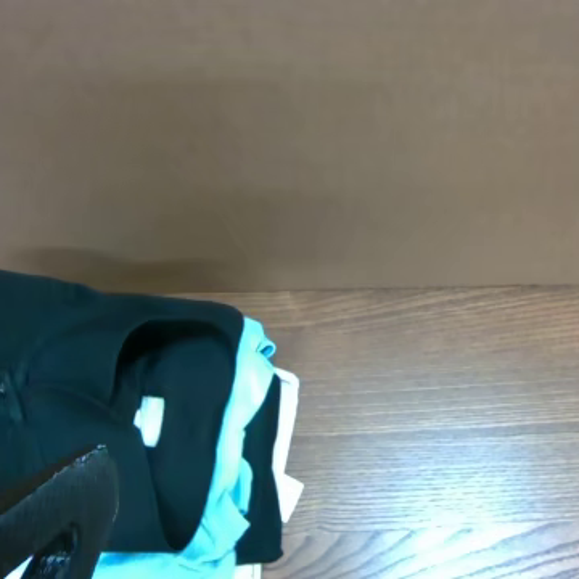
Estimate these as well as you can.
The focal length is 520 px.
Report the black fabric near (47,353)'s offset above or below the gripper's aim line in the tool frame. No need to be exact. down: 11 cm
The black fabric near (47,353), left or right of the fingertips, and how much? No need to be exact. left: 21 cm
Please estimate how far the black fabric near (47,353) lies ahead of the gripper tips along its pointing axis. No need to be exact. 21 cm
